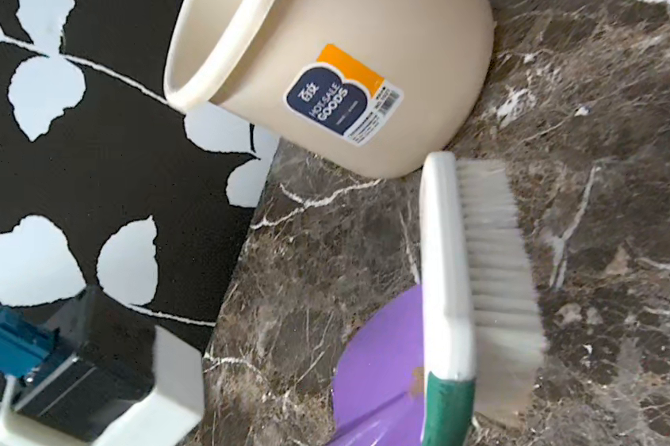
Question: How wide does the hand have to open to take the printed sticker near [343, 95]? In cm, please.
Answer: Looks like 6.4 cm.

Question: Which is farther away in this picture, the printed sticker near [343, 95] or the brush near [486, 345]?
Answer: The more distant is the printed sticker.

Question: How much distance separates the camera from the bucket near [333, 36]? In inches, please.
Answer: It's 12.6 in away.

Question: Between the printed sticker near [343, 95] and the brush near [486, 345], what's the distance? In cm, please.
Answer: Roughly 26.9 cm in a straight line.

